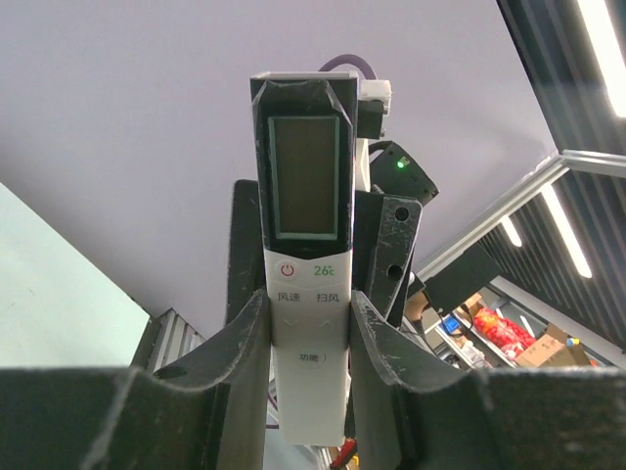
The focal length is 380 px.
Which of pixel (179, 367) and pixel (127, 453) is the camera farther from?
Pixel (179, 367)
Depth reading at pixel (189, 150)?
Approx. 0.717 metres
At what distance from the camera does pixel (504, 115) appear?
Approx. 0.844 metres
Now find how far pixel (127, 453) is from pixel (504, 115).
Approx. 0.966 metres
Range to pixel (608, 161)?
Approx. 0.810 metres
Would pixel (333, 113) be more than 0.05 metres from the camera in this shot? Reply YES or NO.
YES
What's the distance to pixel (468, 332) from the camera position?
Approx. 4.569 metres
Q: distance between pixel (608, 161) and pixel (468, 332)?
Approx. 4.153 metres
